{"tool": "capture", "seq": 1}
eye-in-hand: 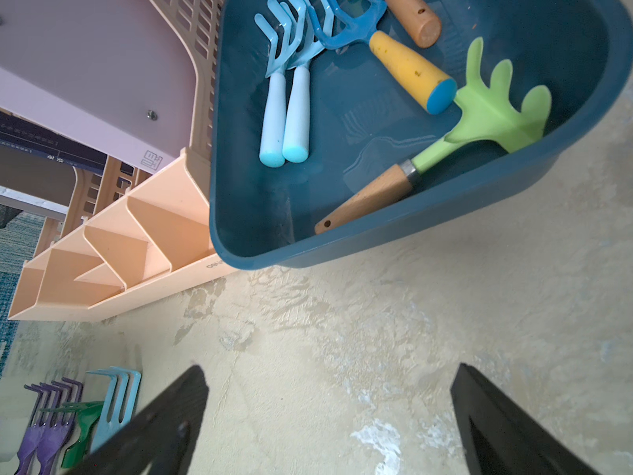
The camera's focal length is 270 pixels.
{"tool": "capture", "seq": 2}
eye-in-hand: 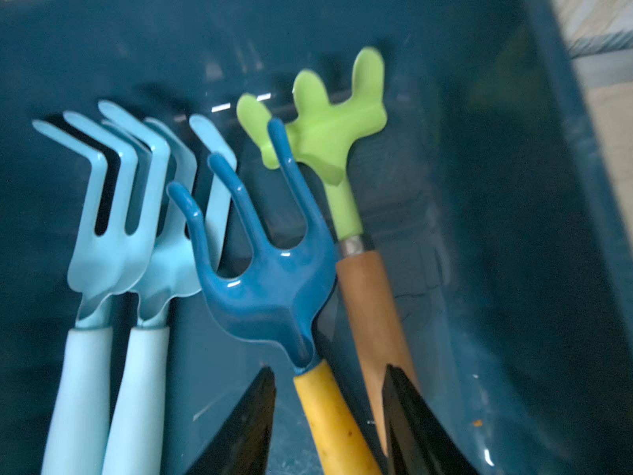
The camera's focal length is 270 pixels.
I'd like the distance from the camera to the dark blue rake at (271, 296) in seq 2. The dark blue rake at (271, 296) in seq 2 appears at a camera distance of 13.5 cm.
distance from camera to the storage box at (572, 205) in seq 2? The camera's distance to the storage box at (572, 205) in seq 2 comes out to 7.2 cm.
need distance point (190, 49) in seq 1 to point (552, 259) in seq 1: The Euclidean distance from point (190, 49) in seq 1 to point (552, 259) in seq 1 measures 32.9 cm.
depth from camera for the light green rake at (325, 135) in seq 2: In camera coordinates, the light green rake at (325, 135) in seq 2 has a depth of 12.6 cm.
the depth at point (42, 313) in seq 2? The estimated depth of point (42, 313) in seq 2 from the camera is 14.7 cm.
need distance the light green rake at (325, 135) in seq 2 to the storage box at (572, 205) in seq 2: A straight line from the light green rake at (325, 135) in seq 2 to the storage box at (572, 205) in seq 2 would be 9.5 cm long.
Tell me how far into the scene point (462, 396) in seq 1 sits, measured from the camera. The camera's distance to point (462, 396) in seq 1 comes out to 9.2 cm.
